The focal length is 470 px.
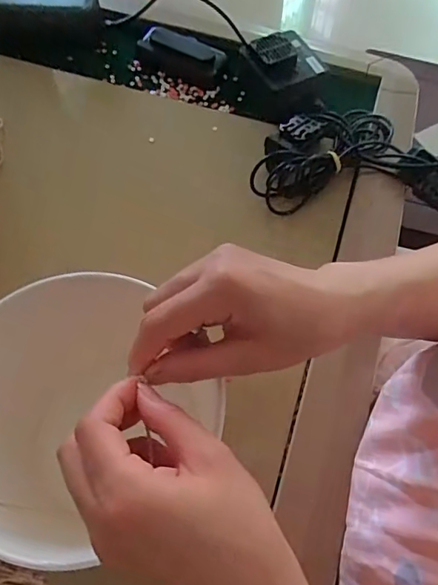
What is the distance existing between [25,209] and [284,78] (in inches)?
13.06

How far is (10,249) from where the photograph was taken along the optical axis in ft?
1.937

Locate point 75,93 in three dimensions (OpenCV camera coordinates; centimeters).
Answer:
(-15.6, -21.7, 53.1)

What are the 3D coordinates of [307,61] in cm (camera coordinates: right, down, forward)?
(9.6, -25.0, 52.4)

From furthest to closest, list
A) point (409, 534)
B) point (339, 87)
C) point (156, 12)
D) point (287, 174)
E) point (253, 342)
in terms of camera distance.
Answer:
1. point (156, 12)
2. point (339, 87)
3. point (287, 174)
4. point (409, 534)
5. point (253, 342)

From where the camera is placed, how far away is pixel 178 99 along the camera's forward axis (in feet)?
1.847

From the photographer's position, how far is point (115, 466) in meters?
0.193

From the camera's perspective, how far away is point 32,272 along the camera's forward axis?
1.980 ft

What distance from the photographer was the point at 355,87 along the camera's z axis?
544 millimetres

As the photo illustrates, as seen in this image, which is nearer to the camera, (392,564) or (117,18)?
(392,564)

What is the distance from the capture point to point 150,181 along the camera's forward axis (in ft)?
1.811

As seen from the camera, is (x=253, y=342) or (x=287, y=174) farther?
(x=287, y=174)

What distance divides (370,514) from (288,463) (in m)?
0.077

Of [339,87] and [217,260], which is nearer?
[217,260]

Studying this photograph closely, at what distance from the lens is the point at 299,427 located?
1.287 feet

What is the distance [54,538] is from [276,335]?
0.164m

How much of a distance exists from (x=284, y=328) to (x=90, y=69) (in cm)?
51.9

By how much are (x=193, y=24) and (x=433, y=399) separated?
510 mm

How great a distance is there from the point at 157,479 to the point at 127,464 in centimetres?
1.4

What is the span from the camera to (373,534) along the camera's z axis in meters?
0.313

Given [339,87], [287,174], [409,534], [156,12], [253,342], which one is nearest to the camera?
[253,342]

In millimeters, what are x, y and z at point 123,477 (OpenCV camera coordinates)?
(-39, 75, 190)

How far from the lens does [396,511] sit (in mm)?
304
